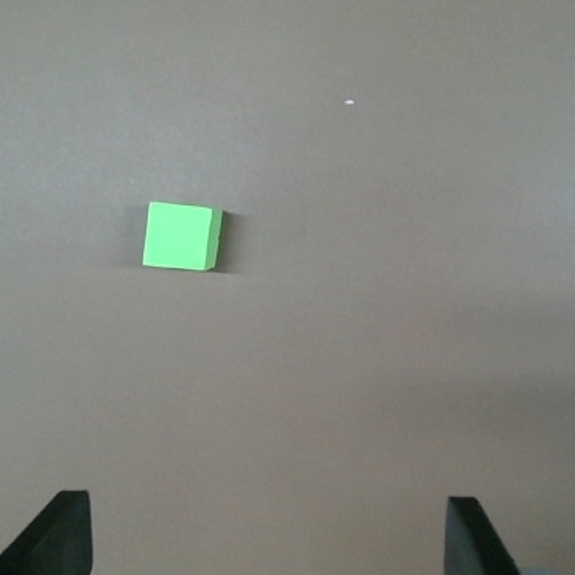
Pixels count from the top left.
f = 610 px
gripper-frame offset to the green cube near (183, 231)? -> 106 mm left, 90 mm up and 408 mm forward
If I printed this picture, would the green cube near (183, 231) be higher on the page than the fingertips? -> Yes
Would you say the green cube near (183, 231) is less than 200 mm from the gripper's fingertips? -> No
